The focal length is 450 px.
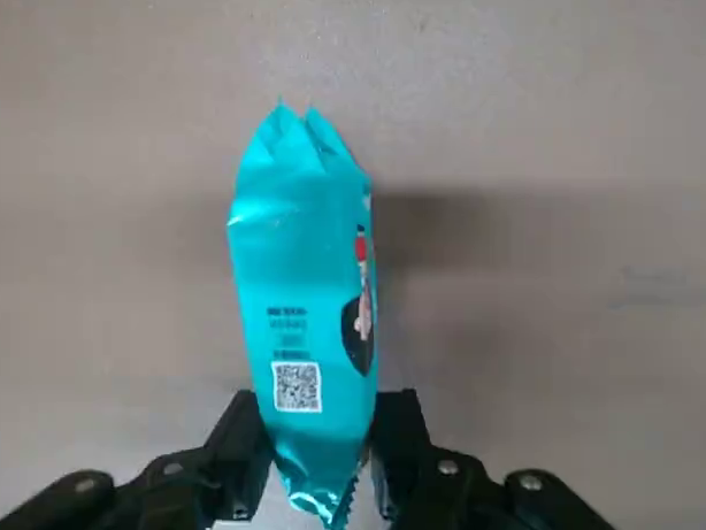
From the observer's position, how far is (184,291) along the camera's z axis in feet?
0.583

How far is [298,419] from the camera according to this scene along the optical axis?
11.7 centimetres

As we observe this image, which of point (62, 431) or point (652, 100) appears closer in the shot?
point (652, 100)

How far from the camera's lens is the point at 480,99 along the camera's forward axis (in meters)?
0.149

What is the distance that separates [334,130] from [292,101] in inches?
0.69

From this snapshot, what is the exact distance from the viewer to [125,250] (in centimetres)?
17.5

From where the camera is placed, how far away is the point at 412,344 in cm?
17.5

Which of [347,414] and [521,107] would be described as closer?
[347,414]

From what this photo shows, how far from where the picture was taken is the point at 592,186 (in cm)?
15.3

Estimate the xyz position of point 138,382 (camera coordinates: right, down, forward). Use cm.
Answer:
(-9.3, 5.1, 19.1)

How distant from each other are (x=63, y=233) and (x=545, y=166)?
18.4cm

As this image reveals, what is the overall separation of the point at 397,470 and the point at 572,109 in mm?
126

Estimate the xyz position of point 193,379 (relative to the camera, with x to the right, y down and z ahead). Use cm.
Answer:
(-6.8, 4.9, 18.8)

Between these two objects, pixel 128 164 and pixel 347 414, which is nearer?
pixel 347 414

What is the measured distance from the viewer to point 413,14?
14.4 cm

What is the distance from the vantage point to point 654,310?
16.3 centimetres

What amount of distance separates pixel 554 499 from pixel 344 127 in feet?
0.409
